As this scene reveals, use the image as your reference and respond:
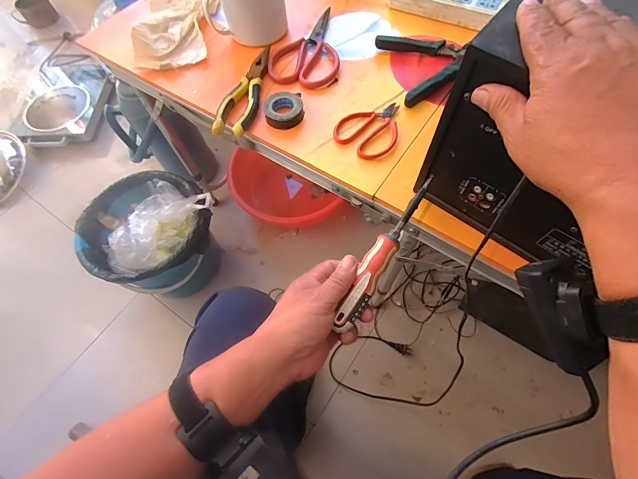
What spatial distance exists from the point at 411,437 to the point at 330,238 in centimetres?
54.3

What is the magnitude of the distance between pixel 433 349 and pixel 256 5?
80.4cm

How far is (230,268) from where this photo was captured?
978 mm

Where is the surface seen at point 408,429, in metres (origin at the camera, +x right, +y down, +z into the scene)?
(0.201, 0.427, 0.739)

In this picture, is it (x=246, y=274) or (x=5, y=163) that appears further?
(x=5, y=163)

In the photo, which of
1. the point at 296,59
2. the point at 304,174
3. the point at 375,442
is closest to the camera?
the point at 304,174

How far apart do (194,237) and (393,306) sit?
1.740 ft

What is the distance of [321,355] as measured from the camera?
1.089 feet

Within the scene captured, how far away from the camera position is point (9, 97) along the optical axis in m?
1.348

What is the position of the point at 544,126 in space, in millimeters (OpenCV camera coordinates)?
(134, -67, 193)

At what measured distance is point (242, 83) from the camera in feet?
1.592

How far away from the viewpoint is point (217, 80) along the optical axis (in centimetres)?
52.4

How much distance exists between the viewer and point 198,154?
3.373 ft

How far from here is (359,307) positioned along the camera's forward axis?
0.337 meters

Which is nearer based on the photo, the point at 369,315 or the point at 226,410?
the point at 226,410

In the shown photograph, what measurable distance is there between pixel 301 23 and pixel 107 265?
0.659m

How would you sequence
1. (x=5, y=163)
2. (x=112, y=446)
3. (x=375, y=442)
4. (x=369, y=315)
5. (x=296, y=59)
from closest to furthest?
1. (x=112, y=446)
2. (x=369, y=315)
3. (x=296, y=59)
4. (x=375, y=442)
5. (x=5, y=163)

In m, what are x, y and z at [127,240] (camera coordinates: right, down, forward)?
(-0.428, 0.001, 0.747)

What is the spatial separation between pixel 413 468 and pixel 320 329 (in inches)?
24.00

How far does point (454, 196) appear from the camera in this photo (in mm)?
367

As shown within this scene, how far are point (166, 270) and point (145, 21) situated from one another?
0.483 m

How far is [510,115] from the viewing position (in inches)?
8.94

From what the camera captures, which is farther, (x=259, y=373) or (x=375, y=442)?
(x=375, y=442)
